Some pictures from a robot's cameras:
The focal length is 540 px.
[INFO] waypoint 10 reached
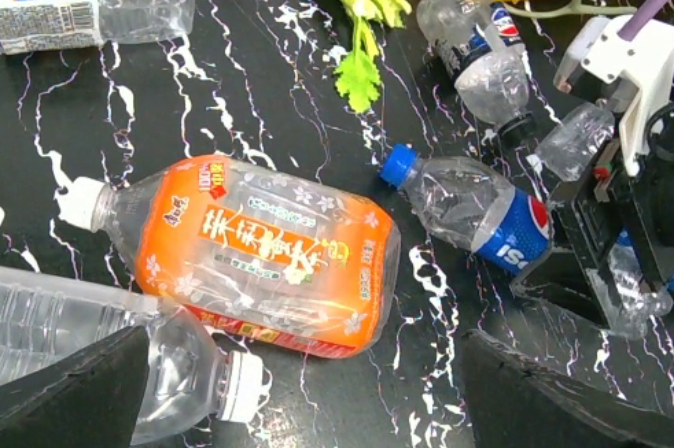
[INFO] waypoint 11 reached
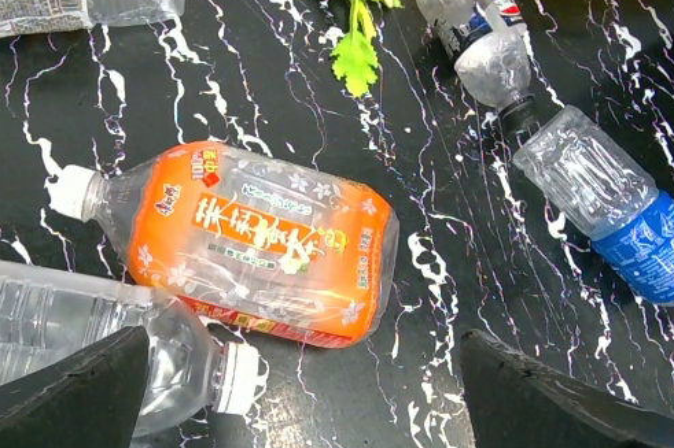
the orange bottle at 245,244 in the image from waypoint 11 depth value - 29.6 cm
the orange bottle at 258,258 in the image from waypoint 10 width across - 9.9 cm
